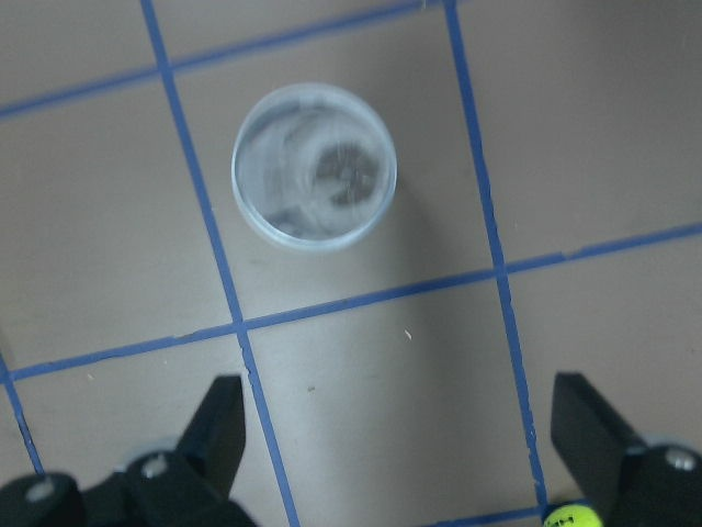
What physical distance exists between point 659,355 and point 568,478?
5.62 inches

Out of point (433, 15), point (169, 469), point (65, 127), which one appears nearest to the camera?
point (169, 469)

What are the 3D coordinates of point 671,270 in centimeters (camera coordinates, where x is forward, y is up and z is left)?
(44.5, -0.8, -27.2)

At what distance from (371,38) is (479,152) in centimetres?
13.0

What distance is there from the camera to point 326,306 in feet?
1.52

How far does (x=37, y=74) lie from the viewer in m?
0.44

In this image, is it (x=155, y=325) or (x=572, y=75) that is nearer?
(x=572, y=75)

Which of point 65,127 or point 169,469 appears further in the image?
point 65,127

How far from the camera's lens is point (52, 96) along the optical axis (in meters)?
0.44

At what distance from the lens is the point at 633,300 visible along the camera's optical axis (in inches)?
17.76

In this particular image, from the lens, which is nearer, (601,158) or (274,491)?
(601,158)

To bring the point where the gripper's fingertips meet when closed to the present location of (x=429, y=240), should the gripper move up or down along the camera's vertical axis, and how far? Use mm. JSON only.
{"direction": "up", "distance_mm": 57}

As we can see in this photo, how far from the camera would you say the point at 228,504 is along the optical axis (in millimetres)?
81

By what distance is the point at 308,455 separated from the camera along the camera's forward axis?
1.610 ft

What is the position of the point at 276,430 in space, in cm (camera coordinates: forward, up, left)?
(48.8, -16.1, 7.9)

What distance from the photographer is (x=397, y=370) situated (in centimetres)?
47.1

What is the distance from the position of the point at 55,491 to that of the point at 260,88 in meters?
0.39

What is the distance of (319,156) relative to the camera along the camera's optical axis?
1.443 feet

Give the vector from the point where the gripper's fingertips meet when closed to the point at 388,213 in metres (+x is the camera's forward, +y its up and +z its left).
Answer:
(0.287, 0.081, -0.014)

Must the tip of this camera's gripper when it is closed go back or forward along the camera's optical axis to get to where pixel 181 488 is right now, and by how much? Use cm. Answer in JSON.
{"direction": "back", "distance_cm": 6.7}

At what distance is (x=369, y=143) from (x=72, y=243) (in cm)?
28.1

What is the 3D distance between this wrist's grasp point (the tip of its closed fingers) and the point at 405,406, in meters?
0.33

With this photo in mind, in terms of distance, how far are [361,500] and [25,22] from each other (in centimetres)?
52.2

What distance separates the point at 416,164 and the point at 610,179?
16.5 cm

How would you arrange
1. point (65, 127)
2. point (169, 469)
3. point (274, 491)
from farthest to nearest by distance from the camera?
point (274, 491) > point (65, 127) > point (169, 469)

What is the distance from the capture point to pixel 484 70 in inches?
16.62

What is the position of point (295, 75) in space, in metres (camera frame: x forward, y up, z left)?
(0.429, 0.156, 0.054)
